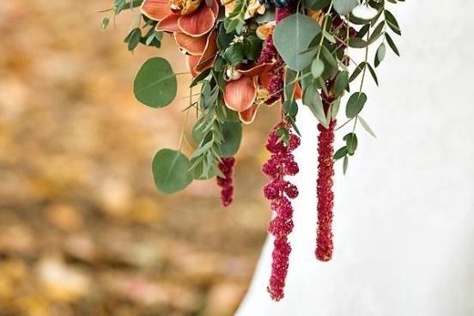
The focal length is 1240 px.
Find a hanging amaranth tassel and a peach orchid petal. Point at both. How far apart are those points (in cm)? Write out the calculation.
Hanging amaranth tassel: at (278, 170), depth ~ 141.1 cm
Peach orchid petal: at (208, 53), depth ~ 149.0 cm
Offset across the image ~ 16.2 cm
Depth offset = 149.0 - 141.1 = 7.9 cm
Distance = sqrt(offset across the image**2 + depth offset**2) = sqrt(16.2**2 + 7.9**2) = 18.0 cm
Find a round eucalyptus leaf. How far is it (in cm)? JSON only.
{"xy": [295, 39], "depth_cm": 133.7}
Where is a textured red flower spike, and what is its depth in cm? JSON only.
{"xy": [327, 168], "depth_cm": 143.8}
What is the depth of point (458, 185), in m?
1.762
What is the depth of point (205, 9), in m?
1.472
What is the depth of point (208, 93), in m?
1.508
